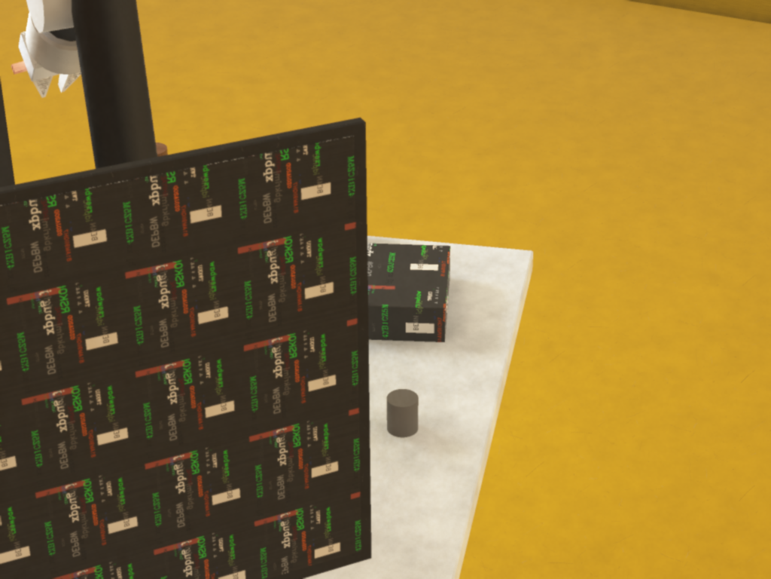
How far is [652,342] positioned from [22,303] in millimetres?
2121

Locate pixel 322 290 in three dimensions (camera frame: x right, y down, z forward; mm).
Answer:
(-44, 1, 1141)

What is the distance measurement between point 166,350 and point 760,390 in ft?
6.470

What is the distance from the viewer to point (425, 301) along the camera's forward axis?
180.3 centimetres

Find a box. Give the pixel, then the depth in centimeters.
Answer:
(408,292), 182.0 centimeters

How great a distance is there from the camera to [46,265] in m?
1.040

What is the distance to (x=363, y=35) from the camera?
434.2 centimetres

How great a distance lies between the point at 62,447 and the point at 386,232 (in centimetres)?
231.4

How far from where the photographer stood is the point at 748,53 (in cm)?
421.9

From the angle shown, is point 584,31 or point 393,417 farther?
point 584,31

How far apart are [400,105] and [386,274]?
7.028 ft

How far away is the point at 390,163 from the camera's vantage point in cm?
368.1

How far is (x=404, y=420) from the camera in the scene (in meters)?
1.648

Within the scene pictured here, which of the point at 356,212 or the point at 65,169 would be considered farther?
the point at 65,169

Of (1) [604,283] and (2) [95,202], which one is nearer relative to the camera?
(2) [95,202]

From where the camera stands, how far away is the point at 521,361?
2.980 m

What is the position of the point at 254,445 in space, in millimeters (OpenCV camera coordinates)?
(-96, 114, 1181)

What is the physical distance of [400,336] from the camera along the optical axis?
181.2 cm
